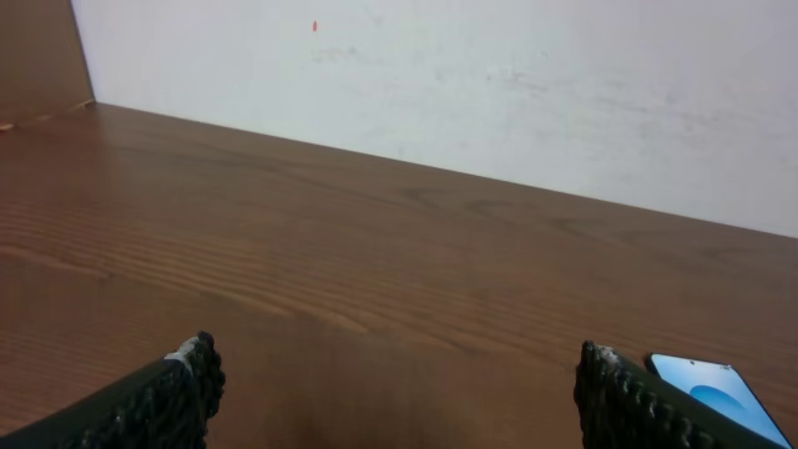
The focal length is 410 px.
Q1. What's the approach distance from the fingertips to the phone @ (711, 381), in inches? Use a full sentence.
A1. Along the tool axis, the phone @ (711, 381) sits beyond the tool tip by 6.3 inches.

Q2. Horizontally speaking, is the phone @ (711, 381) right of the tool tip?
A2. Yes

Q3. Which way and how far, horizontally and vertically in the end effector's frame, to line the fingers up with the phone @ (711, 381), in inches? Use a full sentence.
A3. The sideways and vertical offset from the gripper's axis to the phone @ (711, 381) is 9.6 inches to the right and 7.0 inches down.

